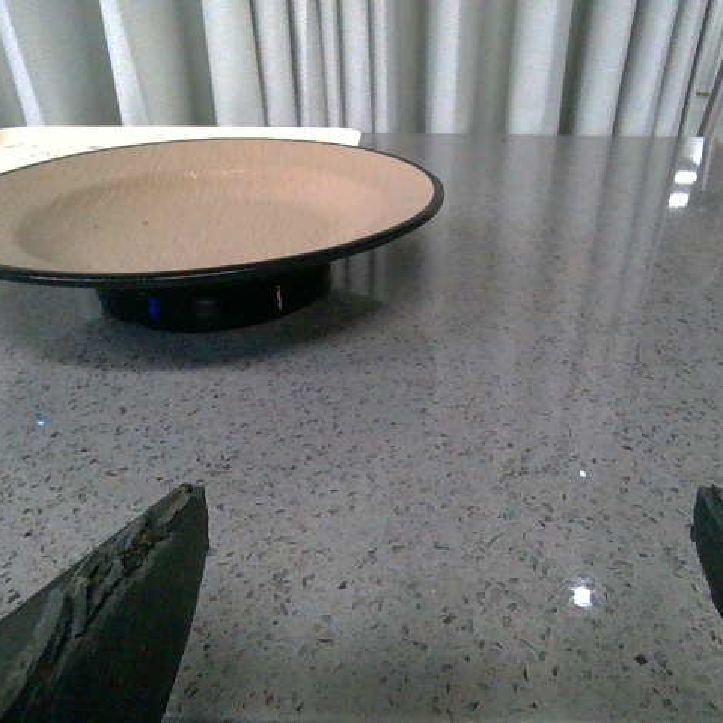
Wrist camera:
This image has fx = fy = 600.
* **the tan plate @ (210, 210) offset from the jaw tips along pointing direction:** 10.1in
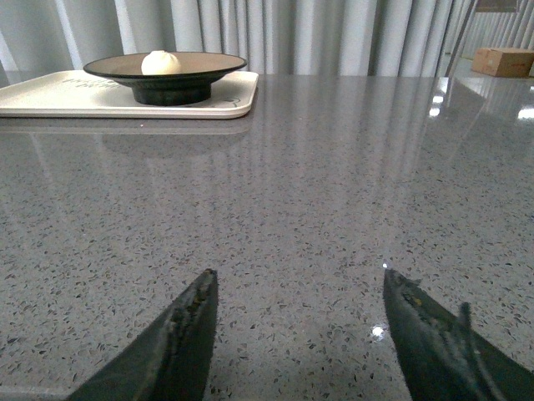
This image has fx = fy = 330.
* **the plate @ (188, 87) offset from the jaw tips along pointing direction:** 14.7in
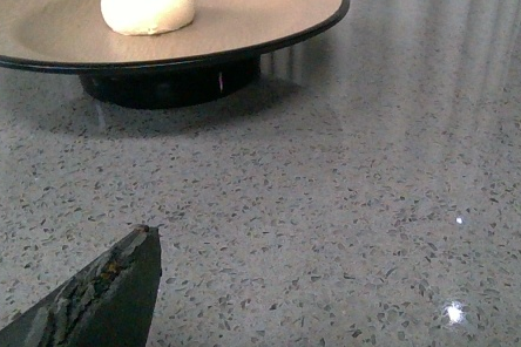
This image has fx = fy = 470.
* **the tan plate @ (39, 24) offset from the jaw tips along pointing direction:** 7.9in
